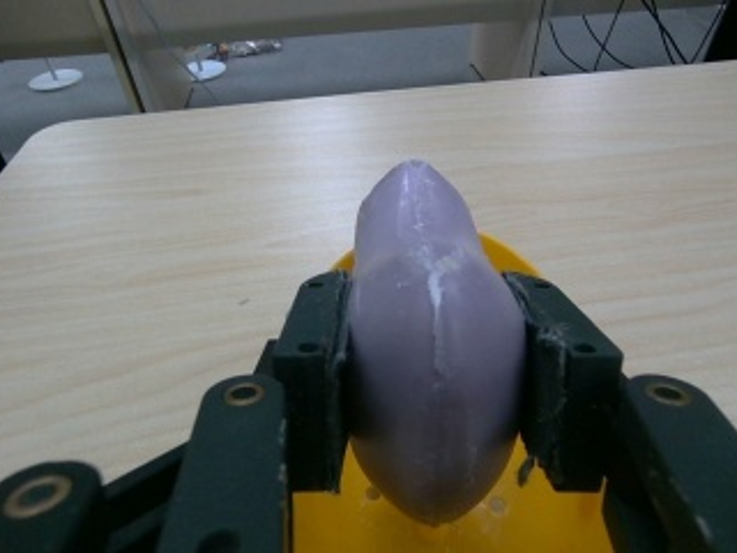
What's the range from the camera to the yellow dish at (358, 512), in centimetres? Its depth is about 13.2 cm.
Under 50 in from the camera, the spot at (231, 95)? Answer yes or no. no
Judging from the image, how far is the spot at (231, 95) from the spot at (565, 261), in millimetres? Roughly 2302 mm.
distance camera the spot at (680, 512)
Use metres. About 0.050 m from the camera.
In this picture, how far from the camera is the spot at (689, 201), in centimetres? Its depth is about 25.6 cm.
